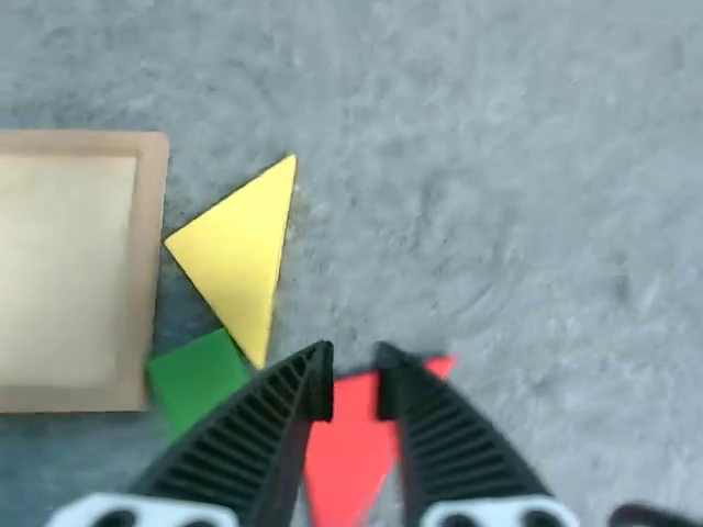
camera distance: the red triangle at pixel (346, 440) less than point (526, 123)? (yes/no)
Yes
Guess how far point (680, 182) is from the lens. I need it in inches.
9.3 in
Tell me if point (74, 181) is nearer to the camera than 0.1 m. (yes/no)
No
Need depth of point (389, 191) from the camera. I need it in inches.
9.0 in
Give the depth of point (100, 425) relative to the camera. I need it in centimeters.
19.7 cm
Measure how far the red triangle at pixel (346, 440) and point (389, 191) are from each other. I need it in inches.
4.3 in
